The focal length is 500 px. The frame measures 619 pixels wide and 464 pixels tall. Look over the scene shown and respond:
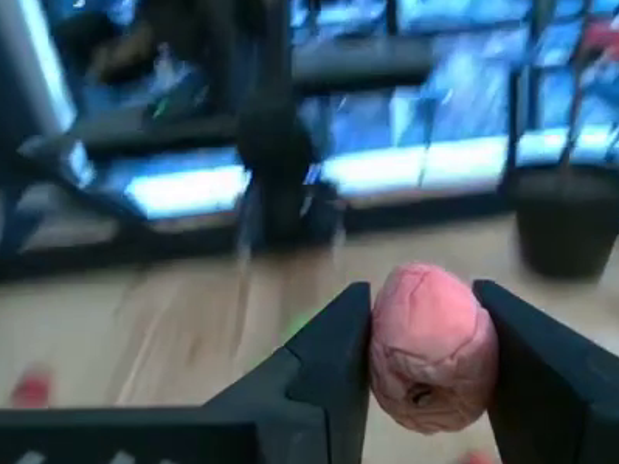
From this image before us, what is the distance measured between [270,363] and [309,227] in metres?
0.523

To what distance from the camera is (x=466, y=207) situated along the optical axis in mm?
619

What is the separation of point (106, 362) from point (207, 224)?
0.217 meters

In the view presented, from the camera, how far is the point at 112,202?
0.620m

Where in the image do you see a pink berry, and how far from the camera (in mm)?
(421, 348), 78 mm

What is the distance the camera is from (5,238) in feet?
2.166

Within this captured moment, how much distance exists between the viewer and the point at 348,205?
2.142ft

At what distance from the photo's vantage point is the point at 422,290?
0.085 metres

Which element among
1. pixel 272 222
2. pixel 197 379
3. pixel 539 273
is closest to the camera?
pixel 197 379

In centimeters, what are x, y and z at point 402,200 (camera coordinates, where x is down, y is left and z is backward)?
(-4.0, -12.2, -64.4)

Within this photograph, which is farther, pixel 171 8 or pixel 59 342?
pixel 59 342

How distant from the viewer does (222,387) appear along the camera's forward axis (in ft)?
1.310

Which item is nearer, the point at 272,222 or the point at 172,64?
the point at 172,64

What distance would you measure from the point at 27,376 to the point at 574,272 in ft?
1.577

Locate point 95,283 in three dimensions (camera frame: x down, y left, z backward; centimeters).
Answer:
(5.6, 23.3, -59.3)

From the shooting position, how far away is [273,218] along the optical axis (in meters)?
0.588

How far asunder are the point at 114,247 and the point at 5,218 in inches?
6.08

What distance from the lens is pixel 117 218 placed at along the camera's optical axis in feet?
2.021
